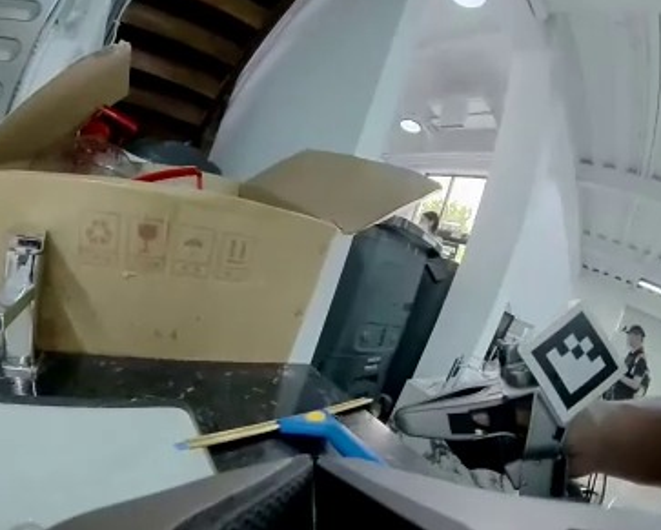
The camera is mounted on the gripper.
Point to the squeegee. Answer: [325, 434]
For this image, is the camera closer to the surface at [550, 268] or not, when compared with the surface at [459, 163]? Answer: yes
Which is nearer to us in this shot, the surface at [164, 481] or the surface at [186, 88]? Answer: the surface at [164, 481]
